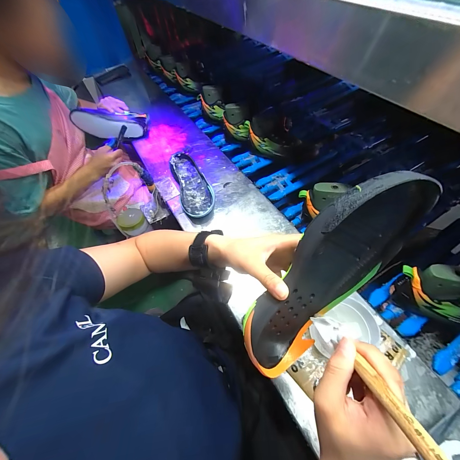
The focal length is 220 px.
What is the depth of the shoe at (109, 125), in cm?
75.7
